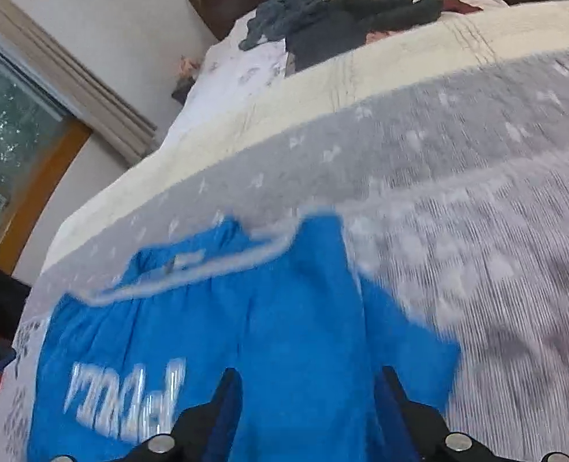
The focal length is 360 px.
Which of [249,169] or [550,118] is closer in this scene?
[550,118]

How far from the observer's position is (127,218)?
1.870 feet

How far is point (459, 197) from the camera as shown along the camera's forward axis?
0.230m

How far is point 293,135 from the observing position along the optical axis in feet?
1.314

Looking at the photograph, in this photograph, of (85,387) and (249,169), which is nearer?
(85,387)

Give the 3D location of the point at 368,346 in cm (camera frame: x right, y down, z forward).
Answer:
(4.3, 5.8, 17.0)

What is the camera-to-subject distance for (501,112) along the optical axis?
9.91 inches

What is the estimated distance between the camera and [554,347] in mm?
142

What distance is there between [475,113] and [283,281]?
0.220 meters

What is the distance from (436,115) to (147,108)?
2421mm

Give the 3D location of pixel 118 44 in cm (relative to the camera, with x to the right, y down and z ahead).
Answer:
(-119.3, -137.9, 211.0)

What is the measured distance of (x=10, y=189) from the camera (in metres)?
1.505

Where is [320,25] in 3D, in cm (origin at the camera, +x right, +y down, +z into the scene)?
(5.9, -38.3, 57.7)

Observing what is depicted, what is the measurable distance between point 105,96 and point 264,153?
6.484 feet

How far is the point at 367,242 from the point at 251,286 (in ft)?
0.297

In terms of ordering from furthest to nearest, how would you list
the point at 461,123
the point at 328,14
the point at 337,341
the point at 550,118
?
the point at 328,14, the point at 461,123, the point at 550,118, the point at 337,341

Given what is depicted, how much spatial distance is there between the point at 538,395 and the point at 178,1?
2.984 m

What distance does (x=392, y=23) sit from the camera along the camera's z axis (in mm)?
601

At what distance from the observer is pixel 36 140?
170.3 centimetres

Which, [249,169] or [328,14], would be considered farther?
[328,14]

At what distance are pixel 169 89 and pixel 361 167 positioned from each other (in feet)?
8.721

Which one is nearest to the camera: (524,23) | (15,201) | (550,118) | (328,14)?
(550,118)

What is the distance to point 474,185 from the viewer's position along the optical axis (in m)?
0.228
